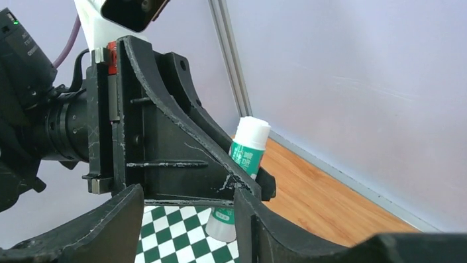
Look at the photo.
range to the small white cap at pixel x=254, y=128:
15.7 cm
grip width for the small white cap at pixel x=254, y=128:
1.8 cm
